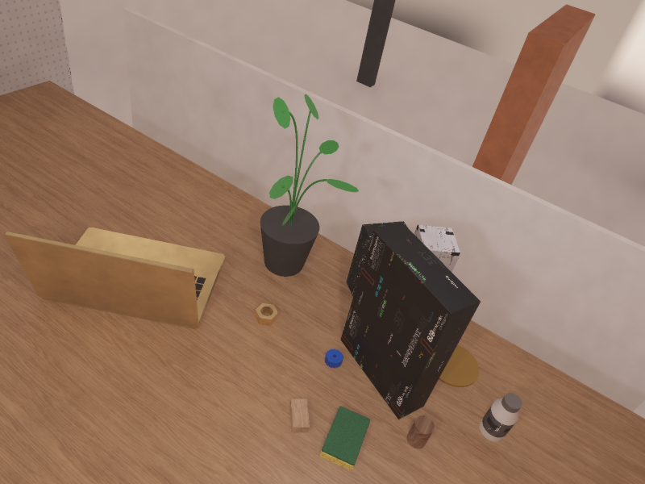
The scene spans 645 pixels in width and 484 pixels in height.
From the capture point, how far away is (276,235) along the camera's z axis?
1057mm

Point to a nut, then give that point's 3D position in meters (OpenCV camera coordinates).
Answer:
[264, 319], at (-0.112, 0.149, 1.013)

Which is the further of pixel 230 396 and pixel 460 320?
pixel 230 396

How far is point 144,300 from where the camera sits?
3.052ft

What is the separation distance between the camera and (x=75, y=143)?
53.94 inches

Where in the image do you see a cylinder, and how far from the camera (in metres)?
(420, 431), 0.852 metres

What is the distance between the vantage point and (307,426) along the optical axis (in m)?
0.860

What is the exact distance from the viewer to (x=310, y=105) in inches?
36.68

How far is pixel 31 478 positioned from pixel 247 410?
1.068 ft

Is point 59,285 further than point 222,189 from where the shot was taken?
No

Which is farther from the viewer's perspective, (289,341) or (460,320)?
(289,341)

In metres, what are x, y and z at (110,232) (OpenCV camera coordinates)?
(-0.458, -0.020, 1.129)

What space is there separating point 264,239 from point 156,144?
21.47 inches

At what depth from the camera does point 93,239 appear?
1.105m

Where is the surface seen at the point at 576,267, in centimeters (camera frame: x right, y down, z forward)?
(63.7, 6.4, 131.2)

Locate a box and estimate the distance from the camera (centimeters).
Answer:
(405, 318), 82.5 centimeters

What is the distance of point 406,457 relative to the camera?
0.868m

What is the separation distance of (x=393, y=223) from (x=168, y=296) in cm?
46.1

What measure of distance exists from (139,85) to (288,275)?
1.172m

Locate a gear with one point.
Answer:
(334, 358)

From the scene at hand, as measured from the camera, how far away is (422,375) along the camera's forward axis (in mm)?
834
